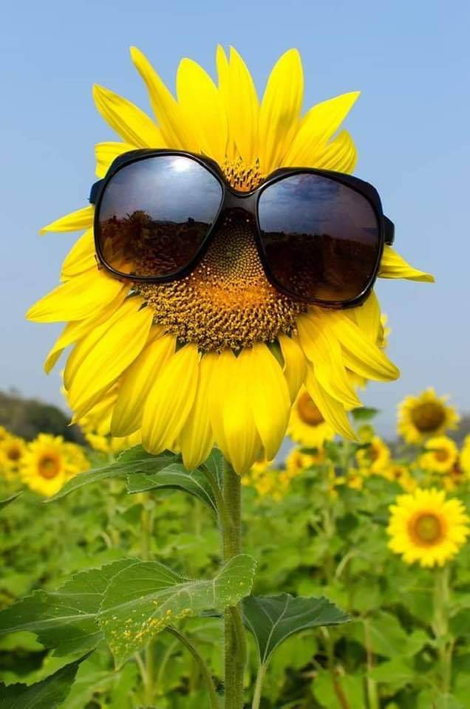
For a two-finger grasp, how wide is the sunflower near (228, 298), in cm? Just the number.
20.1
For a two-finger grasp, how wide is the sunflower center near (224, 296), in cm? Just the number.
7.3
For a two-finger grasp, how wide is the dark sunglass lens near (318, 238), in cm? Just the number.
5.7
